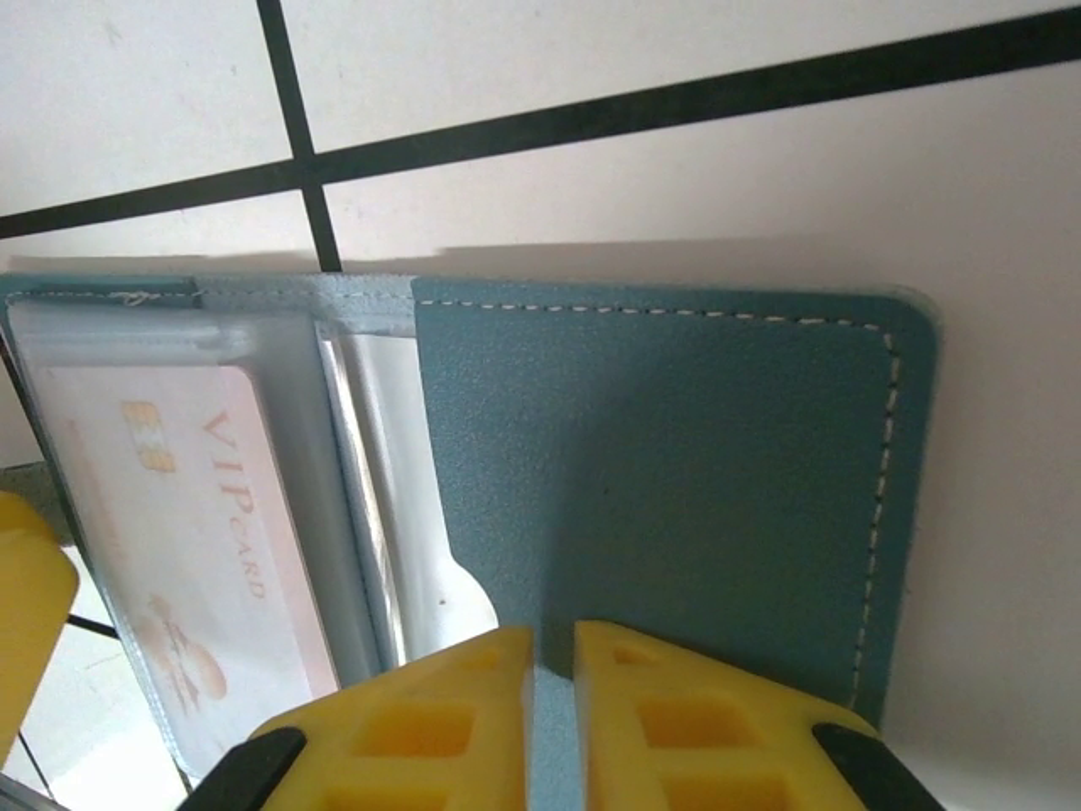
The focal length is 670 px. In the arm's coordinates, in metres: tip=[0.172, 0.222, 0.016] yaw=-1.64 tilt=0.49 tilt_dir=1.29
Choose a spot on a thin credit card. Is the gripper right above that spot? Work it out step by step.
Thin credit card: pixel (162, 446)
Where the gripper would land: (556, 655)
Offset right in the image ≈ -0.059 m
Offset up in the image ≈ 0.027 m
Image right, in the arm's axes = (cos(yaw), sin(yaw)) = (cos(-1.64), sin(-1.64)) = (-0.069, -0.998)
Image up, in the arm's axes = (-sin(yaw), cos(yaw)) = (0.998, -0.069)
Move = offset right · image right + offset up · image up = -0.059 · (-0.069, -0.998) + 0.027 · (0.998, -0.069) = (0.031, 0.057) m
Target = tip + move = (0.172, 0.222) + (0.031, 0.057) = (0.203, 0.279) m
Length of the move = √(0.031² + 0.057²) = 0.065 m
Lined up (within 0.02 m)? 0.065 ≥ 0.02, so no
